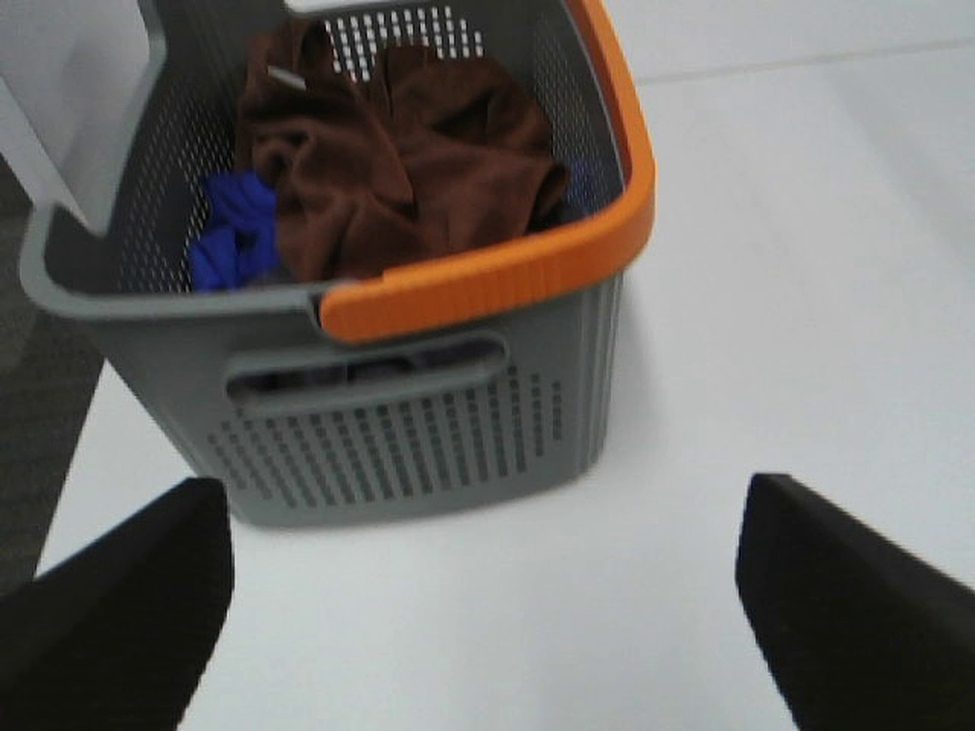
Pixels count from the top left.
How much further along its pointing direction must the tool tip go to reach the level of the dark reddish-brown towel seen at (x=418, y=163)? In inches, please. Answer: About 15.1 in.
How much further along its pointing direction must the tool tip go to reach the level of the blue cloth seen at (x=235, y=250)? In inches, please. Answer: About 14.2 in.
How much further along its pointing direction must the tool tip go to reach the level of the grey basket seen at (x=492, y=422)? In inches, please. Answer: About 9.0 in.
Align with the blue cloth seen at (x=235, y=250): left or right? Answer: Left, judging by the image.
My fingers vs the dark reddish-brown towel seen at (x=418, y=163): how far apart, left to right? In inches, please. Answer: From here, 1.5 in to the left.
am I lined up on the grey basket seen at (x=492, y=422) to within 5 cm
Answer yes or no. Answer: no
